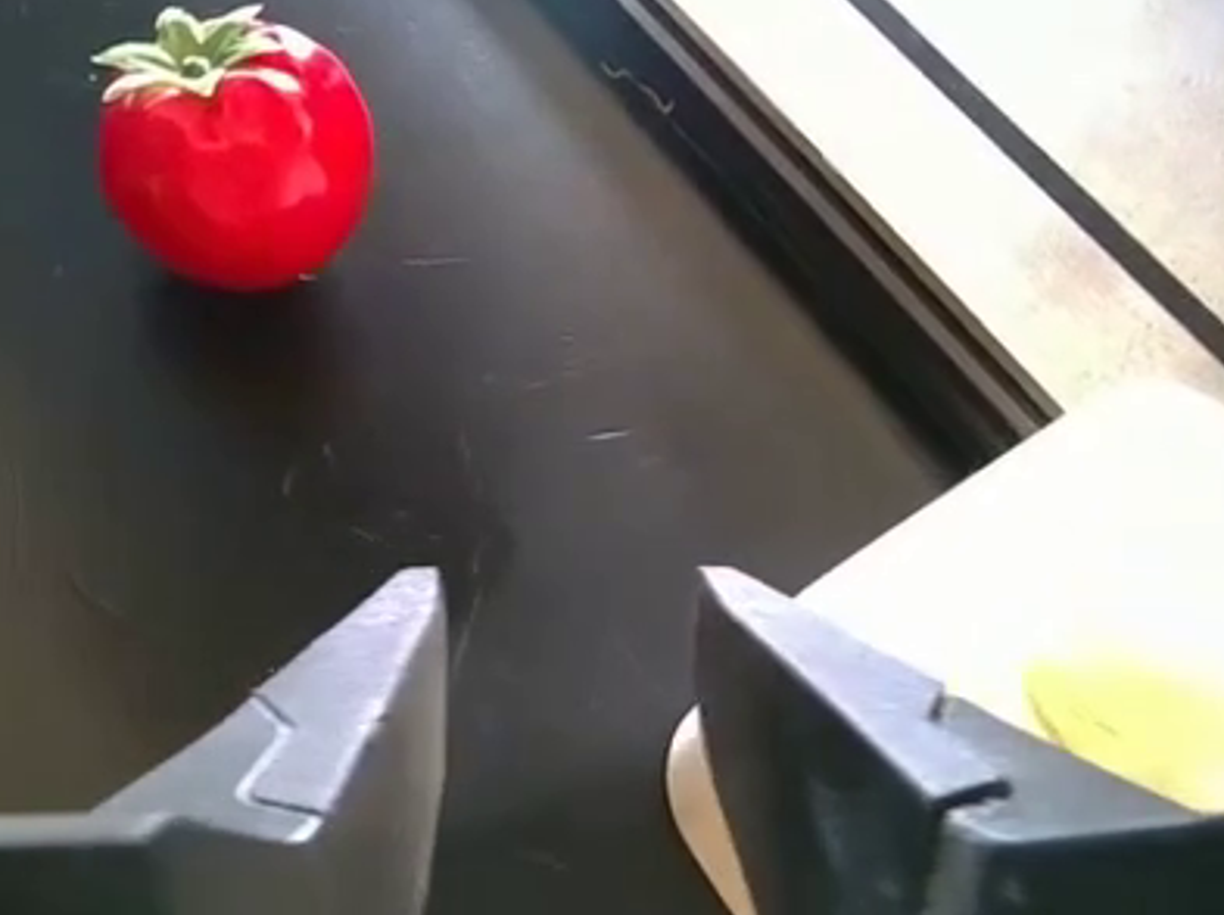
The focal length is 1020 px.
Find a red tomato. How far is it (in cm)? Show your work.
Position in the image: (235, 147)
Endpoints: (230, 11), (240, 291)
Apparent size = √((240 - 230)² + (291 - 11)²) = 280 px
Actual size ≈ 7.0 cm
Distance = focal length × actual size / apparent size = 1020 × 7.0 / 280 = 25.5 cm
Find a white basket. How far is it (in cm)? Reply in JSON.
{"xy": [1097, 624], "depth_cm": 26.1}
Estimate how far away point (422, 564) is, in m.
0.26
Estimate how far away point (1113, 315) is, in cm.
155.4
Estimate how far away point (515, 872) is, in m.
0.23
